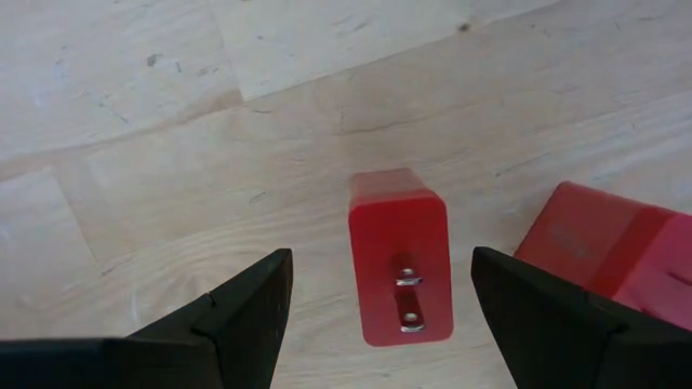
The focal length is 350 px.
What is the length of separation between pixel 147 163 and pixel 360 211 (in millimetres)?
108

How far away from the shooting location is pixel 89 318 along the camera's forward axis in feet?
0.564

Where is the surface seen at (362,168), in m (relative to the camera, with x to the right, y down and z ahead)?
(0.006, -0.013, 0.150)

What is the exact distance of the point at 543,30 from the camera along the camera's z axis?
0.135 metres

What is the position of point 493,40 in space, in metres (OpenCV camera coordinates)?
(0.057, -0.062, 0.136)

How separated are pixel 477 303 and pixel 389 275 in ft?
0.284

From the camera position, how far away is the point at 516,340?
3.27 inches

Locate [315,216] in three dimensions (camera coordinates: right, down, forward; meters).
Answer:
(-0.015, 0.008, 0.156)

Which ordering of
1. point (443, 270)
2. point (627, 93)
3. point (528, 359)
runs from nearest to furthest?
1. point (528, 359)
2. point (443, 270)
3. point (627, 93)

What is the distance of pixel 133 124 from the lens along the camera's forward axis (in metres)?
0.147

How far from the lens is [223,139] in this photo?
0.486ft

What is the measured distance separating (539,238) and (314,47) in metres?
0.121

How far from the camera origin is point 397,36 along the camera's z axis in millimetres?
137

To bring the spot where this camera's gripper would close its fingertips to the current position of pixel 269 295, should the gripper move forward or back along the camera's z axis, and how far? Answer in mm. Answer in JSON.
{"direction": "back", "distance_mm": 27}

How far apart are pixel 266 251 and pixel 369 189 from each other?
6.5 cm

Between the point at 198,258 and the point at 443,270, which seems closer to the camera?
the point at 443,270

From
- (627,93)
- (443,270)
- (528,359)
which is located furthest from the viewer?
(627,93)

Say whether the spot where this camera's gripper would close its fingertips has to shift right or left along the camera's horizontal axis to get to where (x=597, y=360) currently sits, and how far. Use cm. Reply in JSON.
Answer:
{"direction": "right", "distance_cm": 3.3}

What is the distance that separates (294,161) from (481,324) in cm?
11.8

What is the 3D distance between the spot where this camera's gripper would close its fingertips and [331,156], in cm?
5.7

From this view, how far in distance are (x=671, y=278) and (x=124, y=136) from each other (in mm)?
202

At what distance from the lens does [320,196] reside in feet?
0.503

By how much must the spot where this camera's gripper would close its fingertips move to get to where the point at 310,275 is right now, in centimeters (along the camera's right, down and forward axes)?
(-2.8, 1.7, 5.4)

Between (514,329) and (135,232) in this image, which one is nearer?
(514,329)

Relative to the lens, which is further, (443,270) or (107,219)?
(107,219)

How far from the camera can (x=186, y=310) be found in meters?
0.067

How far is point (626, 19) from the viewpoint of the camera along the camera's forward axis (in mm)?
134
